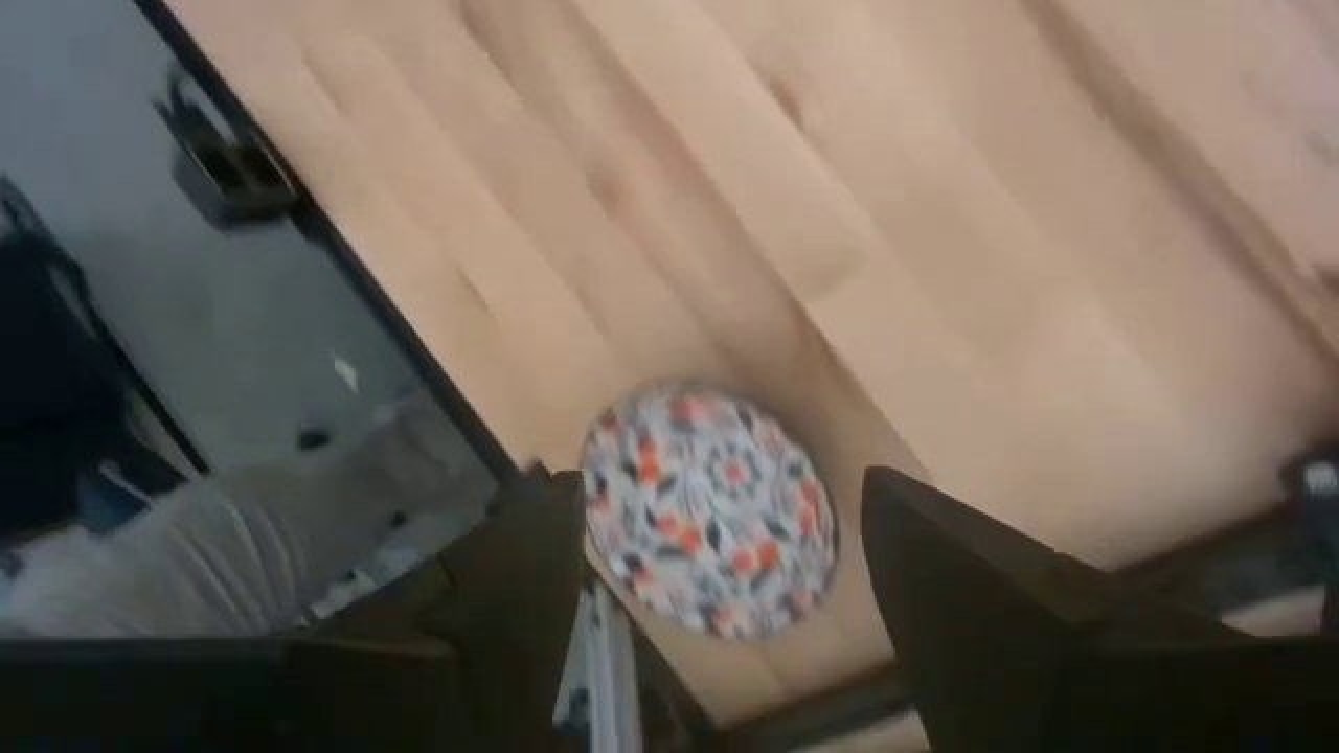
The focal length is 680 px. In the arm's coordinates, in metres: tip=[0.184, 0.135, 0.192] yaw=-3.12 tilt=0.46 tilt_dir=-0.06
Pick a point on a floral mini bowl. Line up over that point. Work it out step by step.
Floral mini bowl: pixel (708, 507)
Going straight down, the gripper lands at: (908, 285)
Gap right in the picture ~ -0.081 m
Gap up in the picture ~ -0.115 m
Picture right, in the arm's axes = (cos(yaw), sin(yaw)) = (cos(-3.12), sin(-3.12)) = (-1.000, -0.022)
Picture up, in the arm's axes = (-sin(yaw), cos(yaw)) = (0.022, -1.000)
Move = gap right * picture right + gap up * picture up = -0.081 * (-1.000, -0.022) + (-0.115) * (0.022, -1.000) = (0.078, 0.117) m
Goal = tip + move = (0.184, 0.135) + (0.078, 0.117) = (0.262, 0.252) m
Length of the move = sqrt(0.078**2 + 0.117**2) = 0.141 m
Lined up before the move (within 0.02 m)? 0.141 >= 0.02, so no
